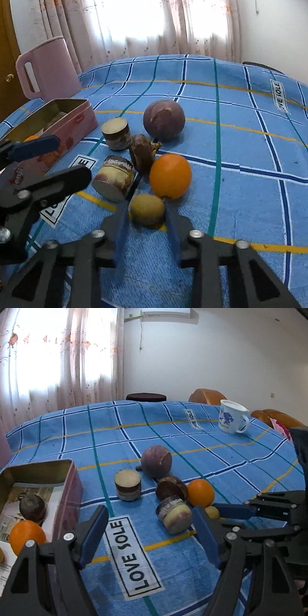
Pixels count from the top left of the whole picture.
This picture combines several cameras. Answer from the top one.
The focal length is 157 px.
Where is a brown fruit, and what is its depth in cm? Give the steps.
Location: (140, 152)
Edge pixels: (134, 168), (147, 138)
Size in the image = √((147 - 134)² + (168 - 138)²) = 33 px
Actual size ≈ 3.1 cm
Depth = focal length × actual size / size in the image = 157 × 3.1 / 33 = 14.7 cm
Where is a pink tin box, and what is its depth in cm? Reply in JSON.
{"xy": [77, 120], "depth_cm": 20.9}
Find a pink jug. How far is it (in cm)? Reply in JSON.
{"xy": [49, 67], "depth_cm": 33.4}
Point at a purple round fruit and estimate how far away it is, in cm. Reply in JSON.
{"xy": [164, 120], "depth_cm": 16.2}
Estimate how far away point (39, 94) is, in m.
0.381
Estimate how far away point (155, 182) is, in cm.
12.8
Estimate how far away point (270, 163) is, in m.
0.136
